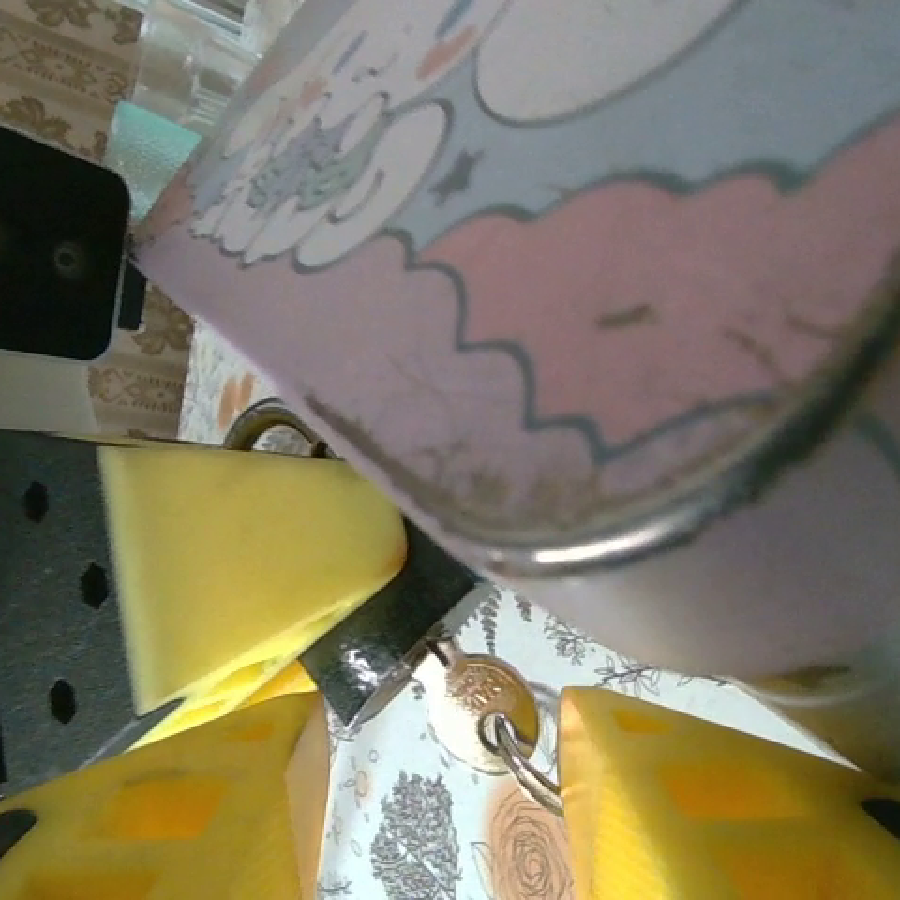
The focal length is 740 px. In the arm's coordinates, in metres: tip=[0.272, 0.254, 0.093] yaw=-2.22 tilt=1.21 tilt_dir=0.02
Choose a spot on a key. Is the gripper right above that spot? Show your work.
Key: pixel (469, 674)
Where the gripper would land: (819, 724)
Gap right in the picture ≈ -0.004 m
Gap up in the picture ≈ 0.008 m
Picture right, in the arm's axes = (cos(yaw), sin(yaw)) = (cos(-2.22), sin(-2.22)) = (-0.605, -0.797)
Picture up, in the arm's axes = (-sin(yaw), cos(yaw)) = (0.797, -0.605)
Move = gap right × picture right + gap up × picture up = -0.004 × (-0.605, -0.797) + 0.008 × (0.797, -0.605) = (0.009, -0.002) m
Goal = tip + move = (0.272, 0.254) + (0.009, -0.002) = (0.281, 0.252) m
Distance to move = √(0.009² + (-0.002)²) = 0.009 m
Lined up (within 0.02 m)? 0.009 < 0.02, so yes
